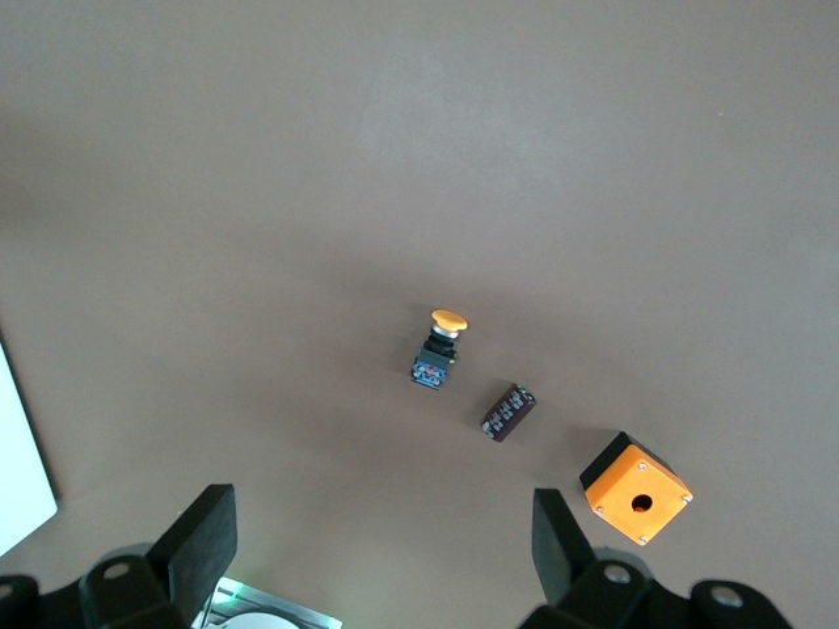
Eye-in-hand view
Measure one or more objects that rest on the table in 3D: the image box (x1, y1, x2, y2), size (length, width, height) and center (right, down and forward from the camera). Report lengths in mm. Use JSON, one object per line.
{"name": "black terminal block", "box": [481, 384, 536, 442], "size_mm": [66, 28, 29], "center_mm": [96, 106, 558]}

